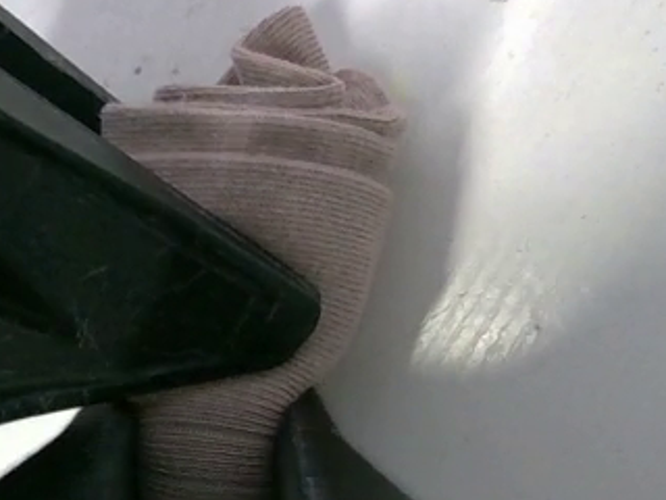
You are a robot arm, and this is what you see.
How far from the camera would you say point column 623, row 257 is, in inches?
Point column 623, row 257 appears at a camera distance of 5 inches.
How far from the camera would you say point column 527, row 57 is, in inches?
Point column 527, row 57 appears at a camera distance of 5 inches.
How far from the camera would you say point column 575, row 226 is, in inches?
Point column 575, row 226 appears at a camera distance of 5 inches.
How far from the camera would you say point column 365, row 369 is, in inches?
Point column 365, row 369 appears at a camera distance of 6 inches.
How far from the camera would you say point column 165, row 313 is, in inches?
Point column 165, row 313 appears at a camera distance of 4 inches.
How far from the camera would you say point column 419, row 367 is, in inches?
Point column 419, row 367 appears at a camera distance of 6 inches.
